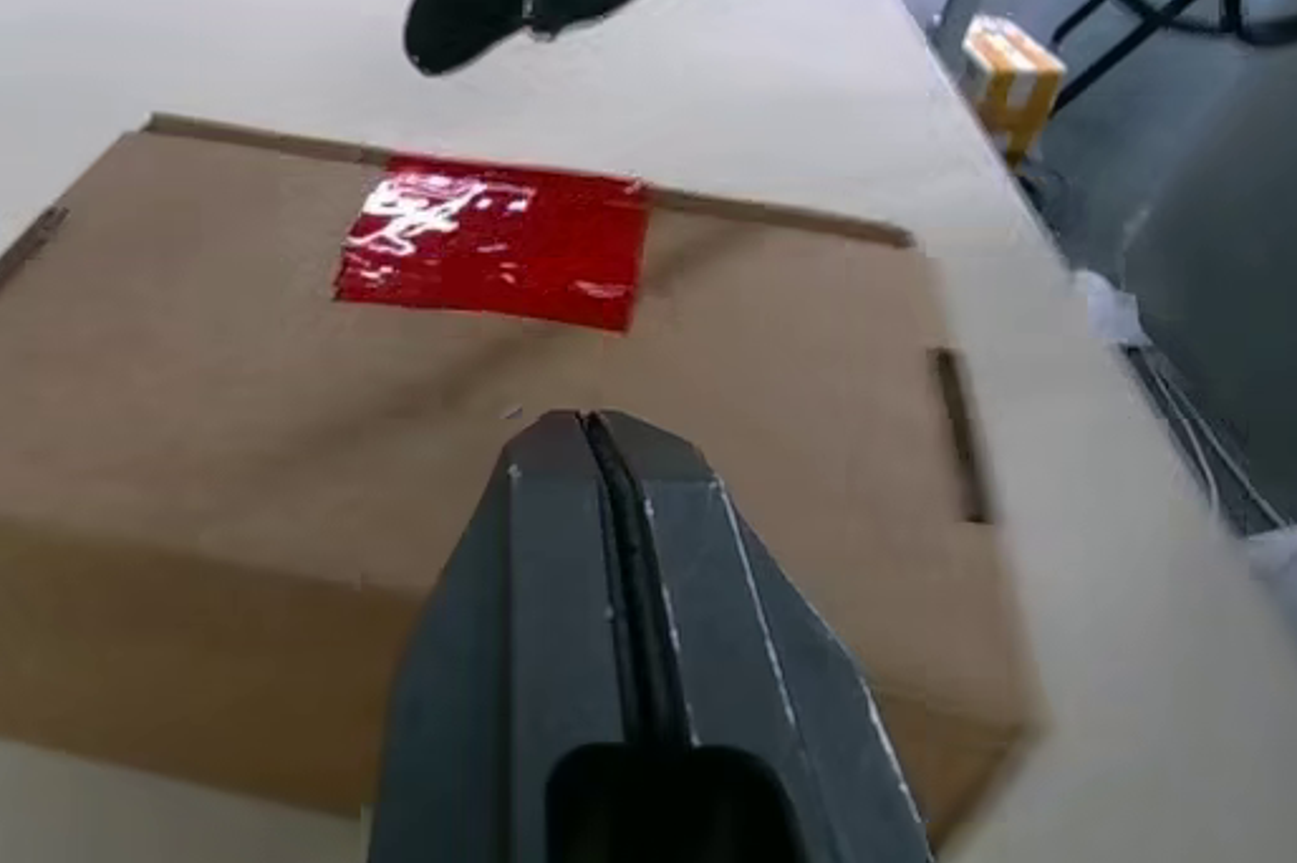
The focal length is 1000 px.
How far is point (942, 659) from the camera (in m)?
0.10
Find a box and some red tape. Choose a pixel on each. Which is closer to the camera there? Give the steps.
Box: pixel (145, 510), depth: about 11.8 cm
Red tape: pixel (452, 233), depth: about 16.8 cm
Comparison: 11.8 < 16.8
Closer to the camera: box
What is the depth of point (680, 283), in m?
0.16
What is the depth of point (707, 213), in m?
0.18
